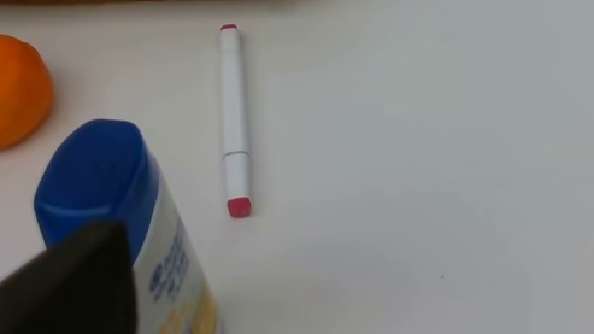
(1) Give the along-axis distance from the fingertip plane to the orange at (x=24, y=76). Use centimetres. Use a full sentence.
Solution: The approach-axis offset between the TCP and the orange at (x=24, y=76) is 30.7 centimetres.
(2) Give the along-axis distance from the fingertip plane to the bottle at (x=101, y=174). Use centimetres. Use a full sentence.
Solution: The approach-axis offset between the TCP and the bottle at (x=101, y=174) is 12.0 centimetres.
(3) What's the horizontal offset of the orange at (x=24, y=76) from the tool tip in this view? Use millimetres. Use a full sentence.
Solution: The side-to-side move that centers the gripper on the orange at (x=24, y=76) is 207 millimetres left.
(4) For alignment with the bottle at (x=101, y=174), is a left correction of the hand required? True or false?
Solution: true
